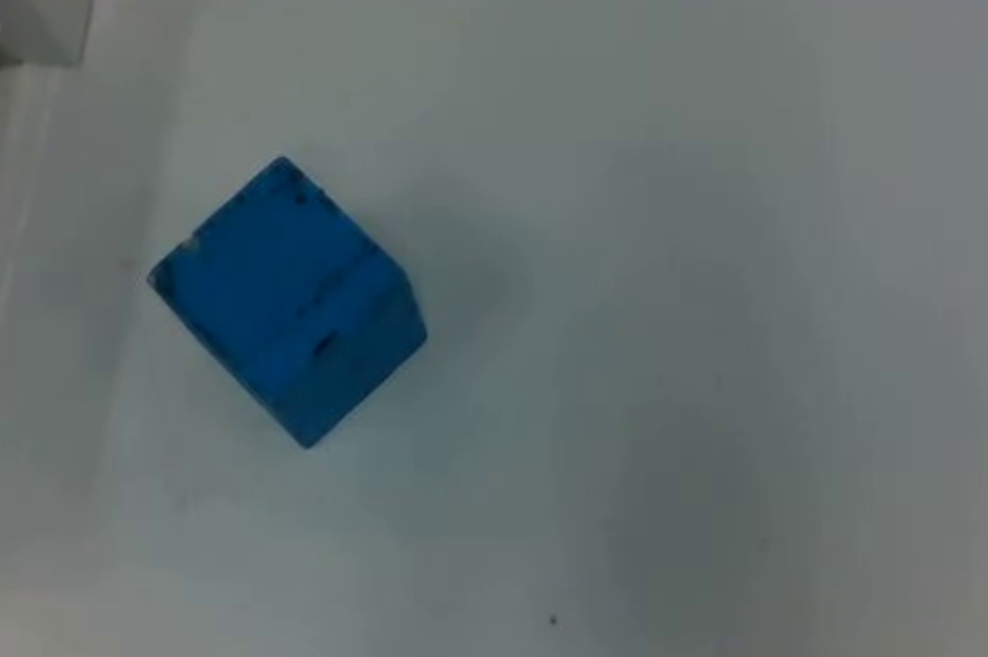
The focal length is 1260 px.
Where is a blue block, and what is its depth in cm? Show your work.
Pixel: (296, 300)
Opposite edges: (212, 217), (378, 383)
Span in pixels = sqrt((378 - 212)^2 + (383 - 217)^2) = 235 px
Physical span ≈ 6.4 cm
Distance from the camera = focal length * physical span / span in pixels = 1260 * 6.4 / 235 = 34.3 cm
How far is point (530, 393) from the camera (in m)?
0.363
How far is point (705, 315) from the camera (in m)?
0.366
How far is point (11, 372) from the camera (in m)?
0.375
